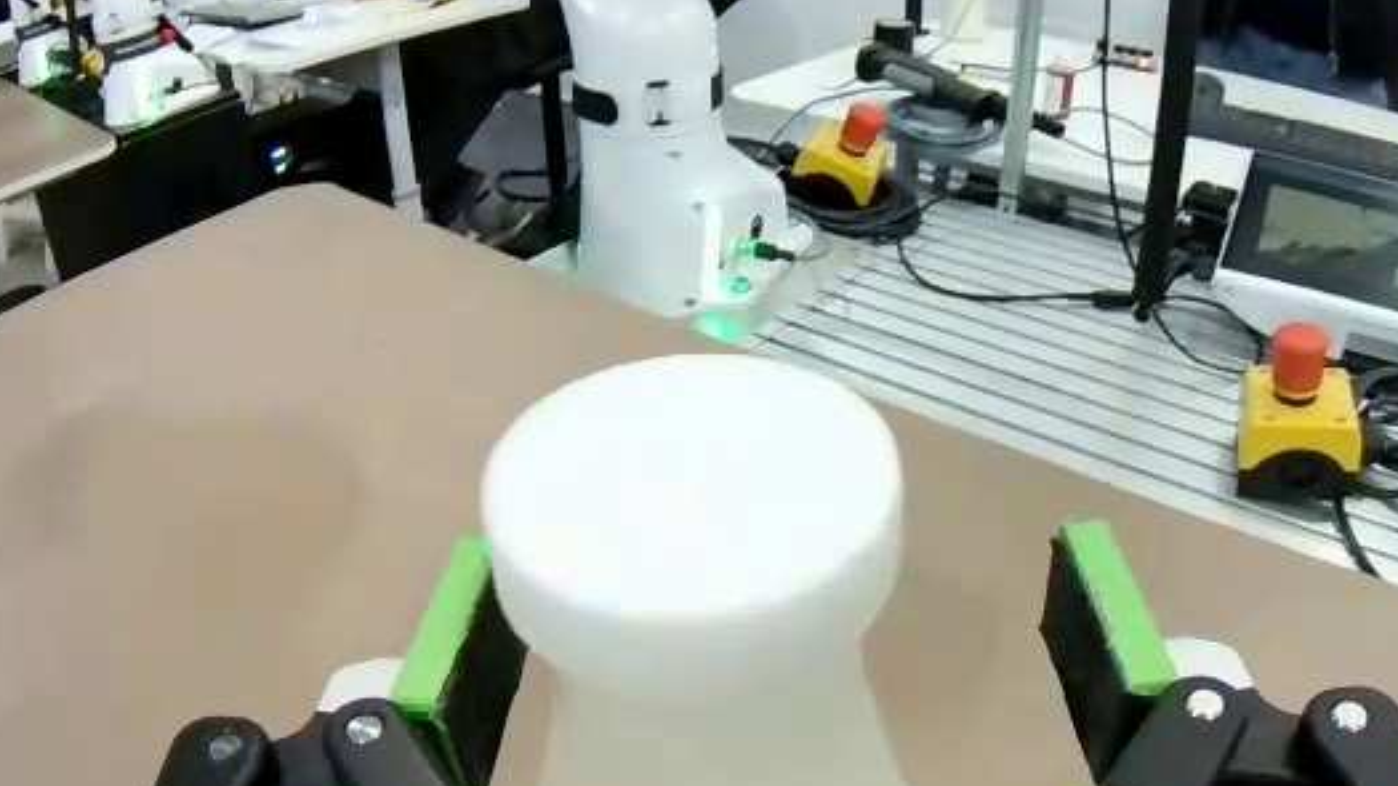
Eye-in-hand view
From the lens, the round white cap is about 108 mm away.
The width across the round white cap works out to 48 mm.
